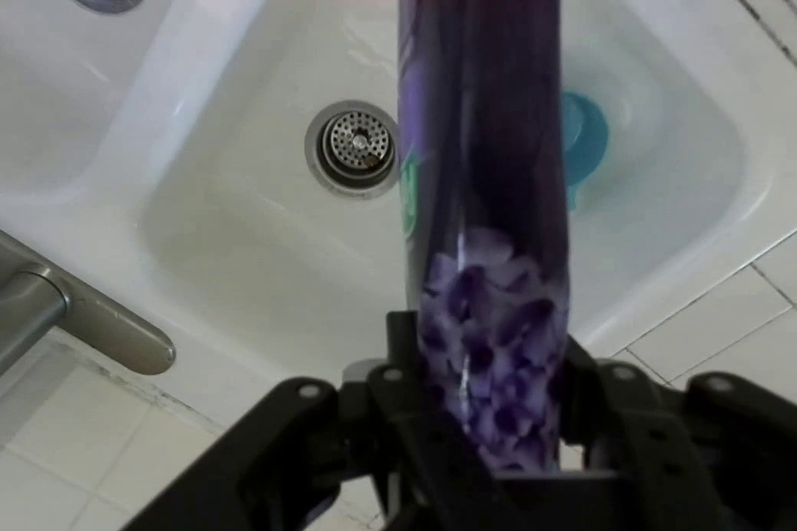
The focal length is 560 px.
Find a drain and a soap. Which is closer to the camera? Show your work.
Drain: pixel (353, 129), depth: about 61.6 cm
Soap: pixel (482, 189), depth: about 12.2 cm
Comparison: 12.2 < 61.6
Answer: soap
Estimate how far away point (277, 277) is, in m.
0.651
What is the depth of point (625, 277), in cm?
47.5
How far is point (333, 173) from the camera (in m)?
0.647
